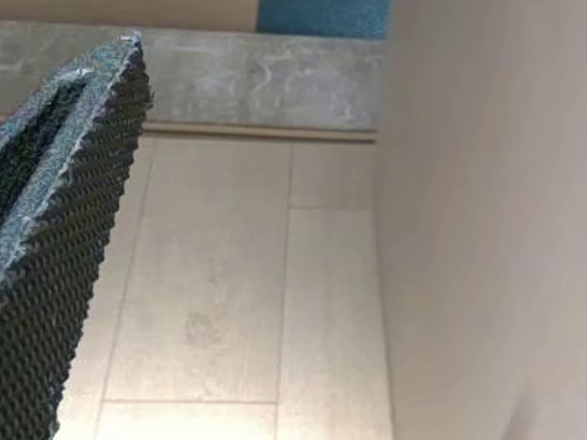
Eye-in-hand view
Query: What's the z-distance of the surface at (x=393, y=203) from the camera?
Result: The camera sees the surface at (x=393, y=203) at a depth of 1.114 meters.
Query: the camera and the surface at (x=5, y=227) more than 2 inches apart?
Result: yes
